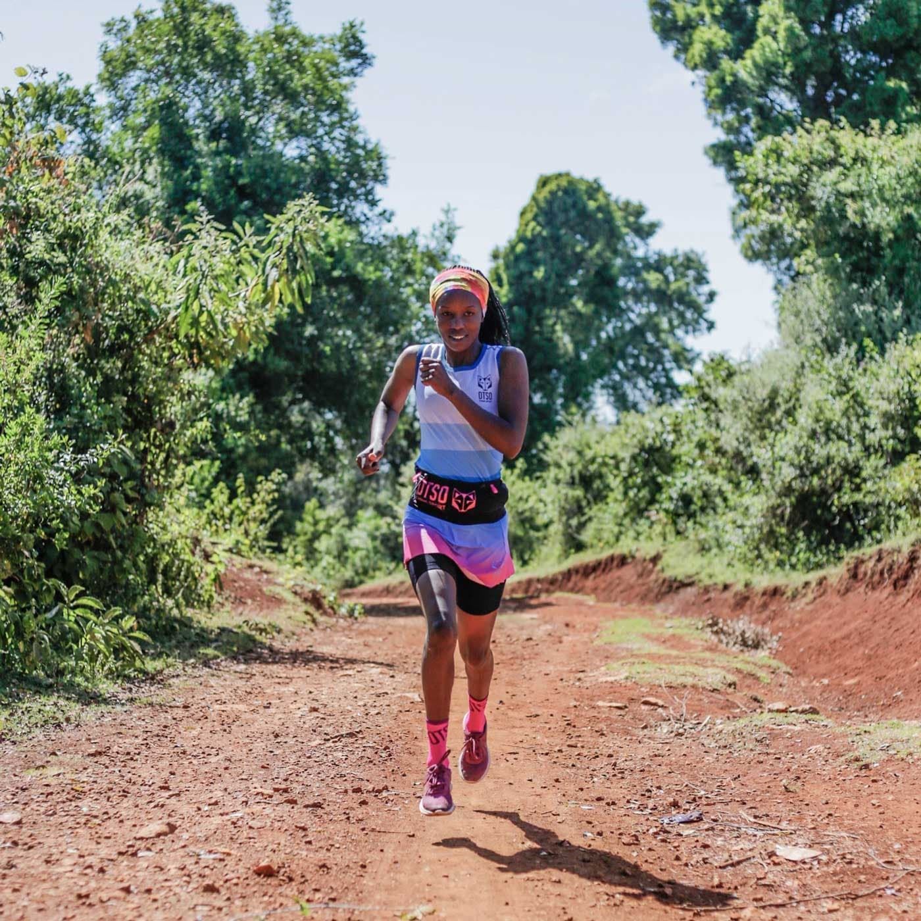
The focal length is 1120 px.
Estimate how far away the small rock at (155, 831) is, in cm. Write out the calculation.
Opposite edges: (135, 836), (176, 826)
Actual size: about 15.1 cm
Size in pixels = sqrt((176 - 135)^2 + (836 - 826)^2) = 42 px
Depth = focal length * actual size / size in pixels = 1120 * 15.1 / 42 = 402.7 cm
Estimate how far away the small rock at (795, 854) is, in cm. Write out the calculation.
Opposite edges: (774, 849), (821, 855)
Actual size: about 17.7 cm
Size in pixels = sqrt((821 - 774)^2 + (855 - 849)^2) = 47 px
Depth = focal length * actual size / size in pixels = 1120 * 17.7 / 47 = 421.8 cm
